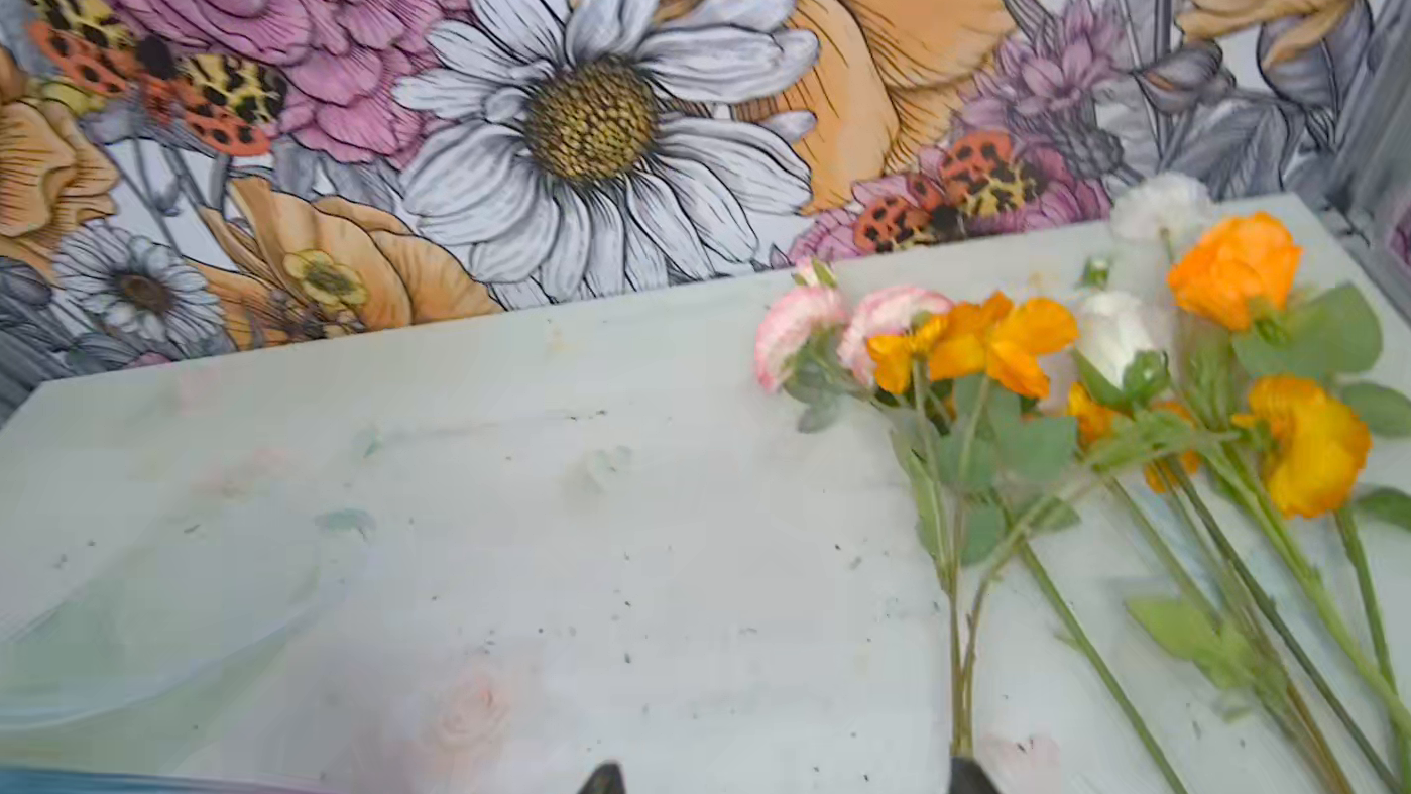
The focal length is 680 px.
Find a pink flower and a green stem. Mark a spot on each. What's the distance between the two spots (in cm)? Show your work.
Pink flower: pixel (806, 311), depth ≈ 43.2 cm
Green stem: pixel (1343, 517), depth ≈ 33.7 cm
Offset across the image ≈ 28.6 cm
Depth offset = 43.2 - 33.7 = 9.5 cm
Total distance = √(offset across the image² + depth offset²) = √(28.6² + 9.5²) = 30.1 cm
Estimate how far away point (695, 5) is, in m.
0.438
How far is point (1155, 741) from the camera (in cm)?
29.8
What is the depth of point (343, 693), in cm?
38.8
